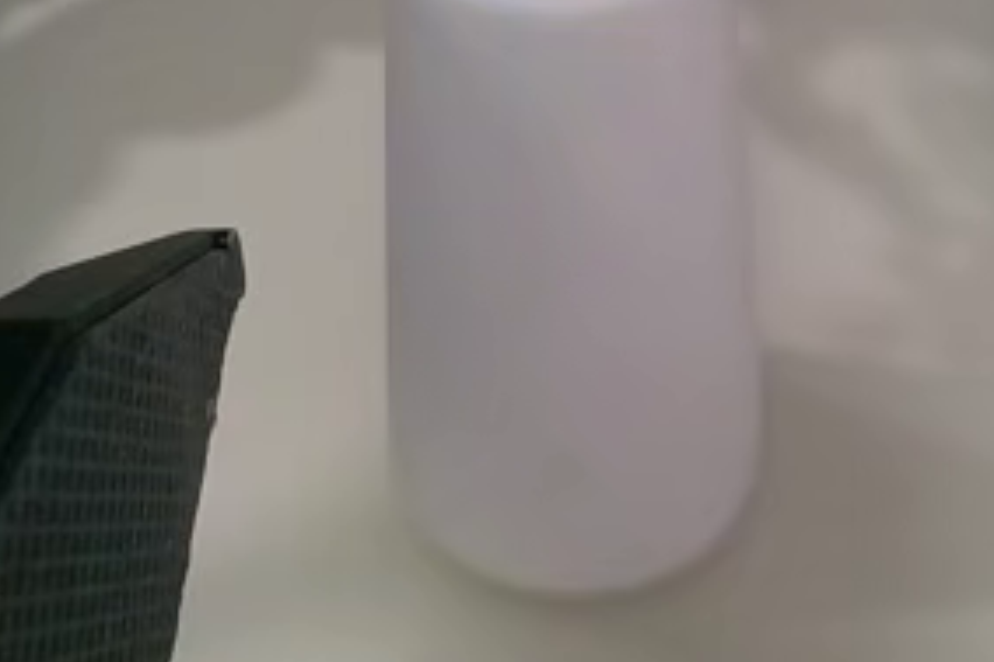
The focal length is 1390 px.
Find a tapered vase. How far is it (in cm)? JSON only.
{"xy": [565, 250], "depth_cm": 22.9}
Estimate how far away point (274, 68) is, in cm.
42.0
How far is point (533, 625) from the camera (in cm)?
27.4
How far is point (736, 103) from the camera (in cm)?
23.8
